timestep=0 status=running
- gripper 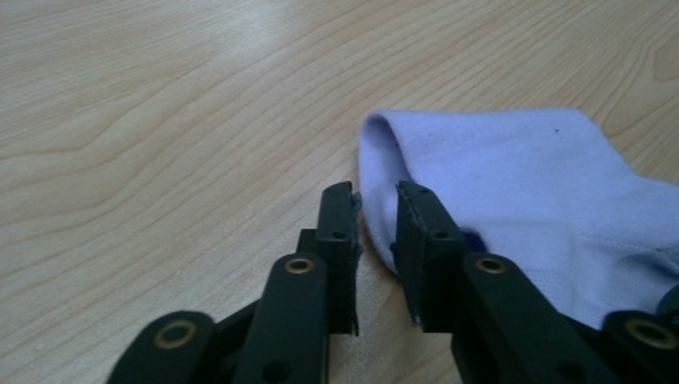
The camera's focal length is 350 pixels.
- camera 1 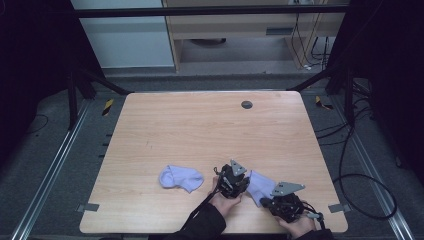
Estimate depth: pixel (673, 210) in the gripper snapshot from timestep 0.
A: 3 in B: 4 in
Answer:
B
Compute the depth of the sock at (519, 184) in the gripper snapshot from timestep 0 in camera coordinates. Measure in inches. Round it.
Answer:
4 in
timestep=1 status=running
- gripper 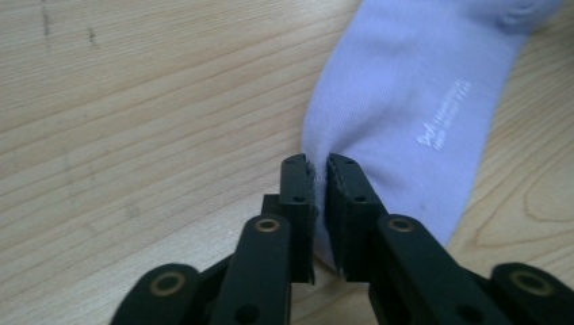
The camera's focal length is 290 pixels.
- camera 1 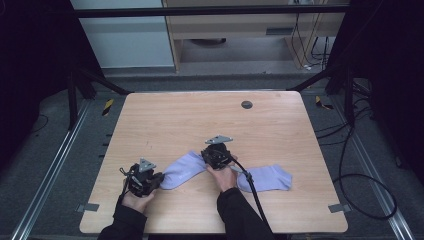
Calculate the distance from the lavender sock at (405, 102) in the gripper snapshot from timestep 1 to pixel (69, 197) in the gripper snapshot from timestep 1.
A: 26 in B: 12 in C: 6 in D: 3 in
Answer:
C
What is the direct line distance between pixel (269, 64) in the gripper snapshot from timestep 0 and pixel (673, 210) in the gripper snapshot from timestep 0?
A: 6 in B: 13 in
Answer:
A
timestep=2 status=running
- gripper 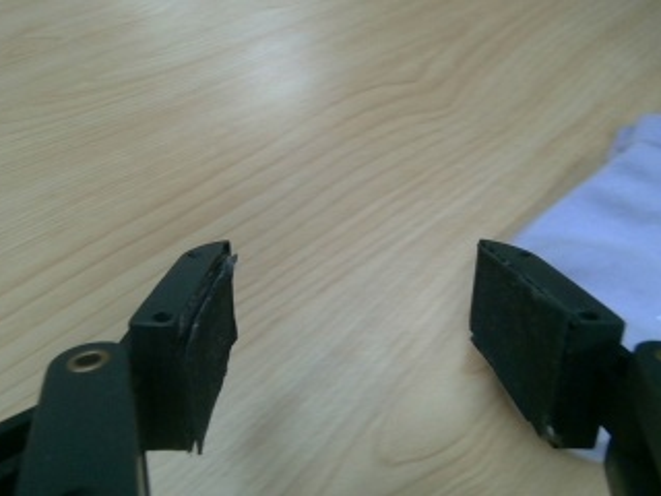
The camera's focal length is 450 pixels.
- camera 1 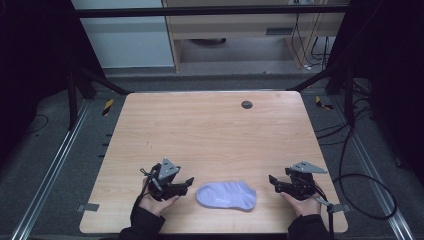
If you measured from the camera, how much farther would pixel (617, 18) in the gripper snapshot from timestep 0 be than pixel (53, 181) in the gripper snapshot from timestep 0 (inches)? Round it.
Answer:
3 in
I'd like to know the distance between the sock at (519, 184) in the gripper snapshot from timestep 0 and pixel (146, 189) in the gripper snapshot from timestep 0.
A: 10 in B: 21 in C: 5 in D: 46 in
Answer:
C
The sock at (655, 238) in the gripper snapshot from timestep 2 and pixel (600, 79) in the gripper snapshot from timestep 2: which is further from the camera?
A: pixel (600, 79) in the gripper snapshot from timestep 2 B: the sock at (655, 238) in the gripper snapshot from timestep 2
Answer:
A
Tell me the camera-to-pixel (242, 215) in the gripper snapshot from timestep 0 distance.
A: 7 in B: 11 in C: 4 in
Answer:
C
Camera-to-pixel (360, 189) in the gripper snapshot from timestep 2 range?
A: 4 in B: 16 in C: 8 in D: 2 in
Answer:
C
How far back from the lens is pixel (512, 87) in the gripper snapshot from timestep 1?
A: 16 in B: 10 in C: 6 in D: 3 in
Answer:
C
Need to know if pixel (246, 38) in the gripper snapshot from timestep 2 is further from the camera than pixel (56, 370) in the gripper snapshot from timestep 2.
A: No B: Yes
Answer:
B
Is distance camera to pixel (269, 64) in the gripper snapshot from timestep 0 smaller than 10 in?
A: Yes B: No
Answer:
A
